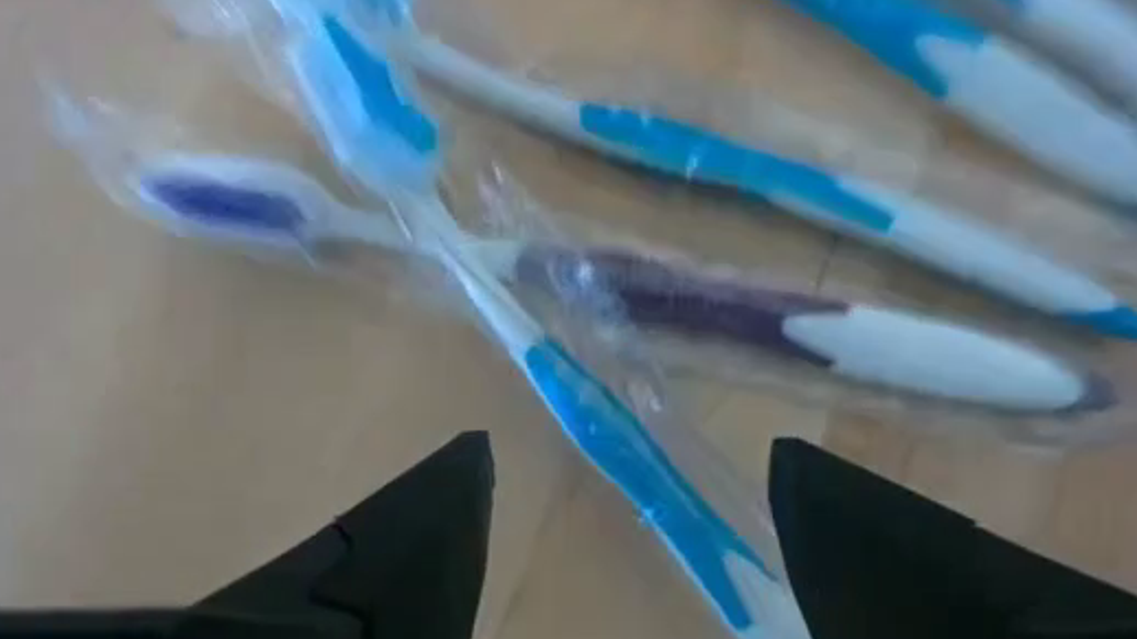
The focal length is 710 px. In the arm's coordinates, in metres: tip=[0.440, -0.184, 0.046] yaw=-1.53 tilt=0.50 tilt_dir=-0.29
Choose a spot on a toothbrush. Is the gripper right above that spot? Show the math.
Toothbrush: at (1072, 16)
Where the gripper would land: (602, 458)
Offset right in the image: about 0.097 m
Offset up in the image: about 0.089 m
Image right, in the arm's axes = (cos(yaw), sin(yaw)) = (cos(-1.53), sin(-1.53)) = (0.041, -0.999)
Image up, in the arm's axes = (-sin(yaw), cos(yaw)) = (0.999, 0.041)
Move = offset right * image right + offset up * image up = 0.097 * (0.041, -0.999) + 0.089 * (0.999, 0.041) = (0.093, -0.093) m
New position = tip + move = (0.440, -0.184) + (0.093, -0.093) = (0.533, -0.277) m
Distance to move = sqrt(0.093^2 + (-0.093)^2) = 0.132 m
Lined up (within 0.02 m)? 0.132 >= 0.02, so no
